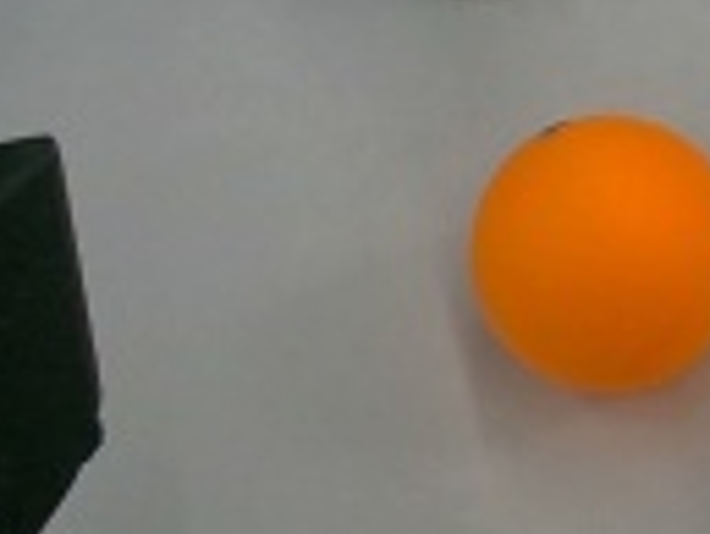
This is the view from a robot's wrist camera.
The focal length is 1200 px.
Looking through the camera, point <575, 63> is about 21.8 centimetres away.
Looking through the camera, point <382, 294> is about 20.4 centimetres away.
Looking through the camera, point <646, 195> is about 15.7 centimetres away.
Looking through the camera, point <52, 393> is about 8.8 centimetres away.
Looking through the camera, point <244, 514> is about 19.0 centimetres away.
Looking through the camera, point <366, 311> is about 20.3 centimetres away.
